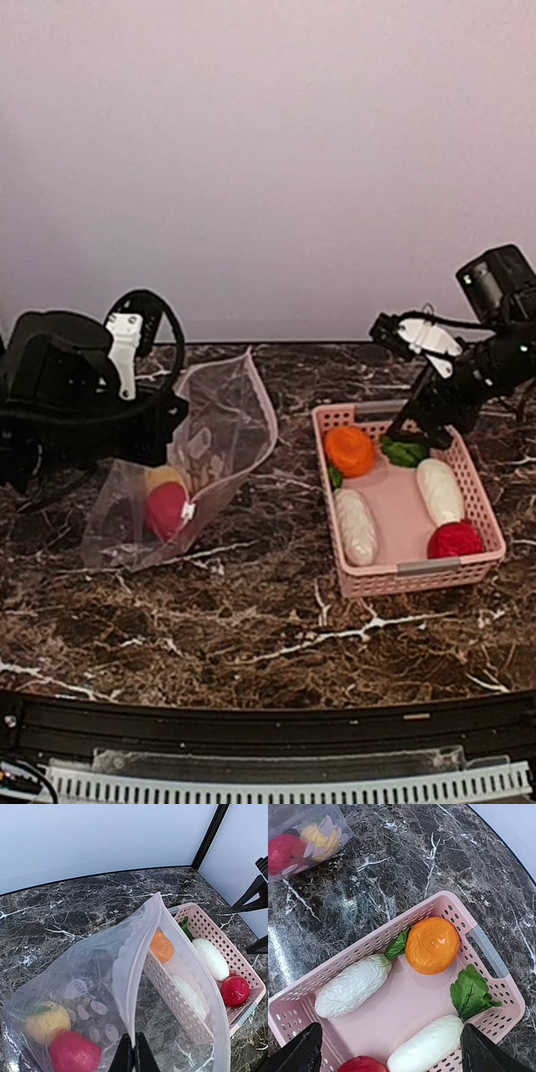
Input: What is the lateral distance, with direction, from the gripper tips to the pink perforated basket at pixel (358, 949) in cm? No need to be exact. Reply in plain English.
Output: It comes to 4 centimeters to the left.
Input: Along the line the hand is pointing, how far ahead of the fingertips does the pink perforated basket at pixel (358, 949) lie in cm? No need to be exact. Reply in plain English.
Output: 14 centimeters ahead.
